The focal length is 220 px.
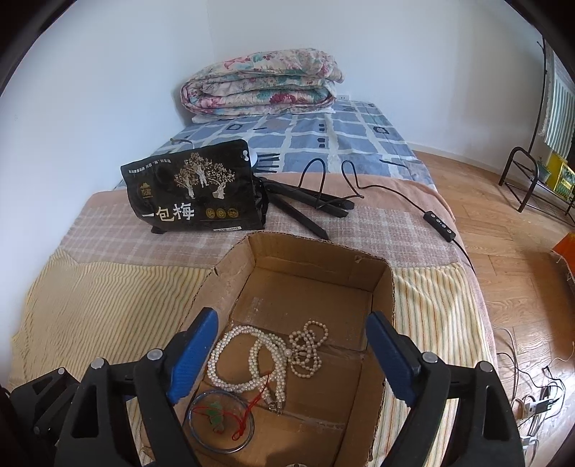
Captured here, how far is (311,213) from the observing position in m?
0.357

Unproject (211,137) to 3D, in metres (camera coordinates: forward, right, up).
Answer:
(0.729, -0.302, 0.435)

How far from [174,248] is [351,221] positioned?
28.9 centimetres

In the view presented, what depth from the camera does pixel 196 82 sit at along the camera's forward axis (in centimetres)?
71.6

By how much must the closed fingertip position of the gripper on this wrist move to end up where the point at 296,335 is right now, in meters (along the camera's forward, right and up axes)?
(0.089, 0.006, -0.052)

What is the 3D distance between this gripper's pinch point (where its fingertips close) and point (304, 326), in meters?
0.105

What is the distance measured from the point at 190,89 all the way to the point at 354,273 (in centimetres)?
106.3

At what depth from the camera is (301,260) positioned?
0.838 ft

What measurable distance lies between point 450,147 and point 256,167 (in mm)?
1544

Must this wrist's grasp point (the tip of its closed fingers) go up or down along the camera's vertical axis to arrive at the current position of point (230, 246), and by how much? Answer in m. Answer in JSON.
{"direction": "up", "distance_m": 0.043}

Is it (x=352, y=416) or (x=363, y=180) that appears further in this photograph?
(x=363, y=180)

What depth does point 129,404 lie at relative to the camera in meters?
0.164

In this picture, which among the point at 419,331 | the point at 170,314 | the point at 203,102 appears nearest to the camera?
the point at 419,331

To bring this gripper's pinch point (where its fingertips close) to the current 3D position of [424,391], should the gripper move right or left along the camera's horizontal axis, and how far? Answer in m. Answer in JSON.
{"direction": "right", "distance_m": 0.043}

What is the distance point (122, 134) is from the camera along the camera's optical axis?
1.829ft

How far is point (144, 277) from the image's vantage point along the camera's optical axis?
29.0 centimetres

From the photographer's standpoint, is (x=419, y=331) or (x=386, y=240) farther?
(x=386, y=240)

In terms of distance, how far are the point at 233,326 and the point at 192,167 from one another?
0.696 ft

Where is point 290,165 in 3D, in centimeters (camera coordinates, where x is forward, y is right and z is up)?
(51.1, 0.2, 20.8)

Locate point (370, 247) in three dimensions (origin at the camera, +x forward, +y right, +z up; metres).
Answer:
(0.304, 0.116, 0.005)

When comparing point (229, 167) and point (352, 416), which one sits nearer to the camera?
point (352, 416)

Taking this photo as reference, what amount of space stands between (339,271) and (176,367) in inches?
8.13

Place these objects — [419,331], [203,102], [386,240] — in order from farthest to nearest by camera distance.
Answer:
1. [203,102]
2. [386,240]
3. [419,331]

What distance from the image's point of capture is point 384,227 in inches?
12.87

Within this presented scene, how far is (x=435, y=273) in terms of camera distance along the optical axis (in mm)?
254

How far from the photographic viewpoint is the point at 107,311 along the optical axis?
25.0 centimetres

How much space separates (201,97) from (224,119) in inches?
6.70
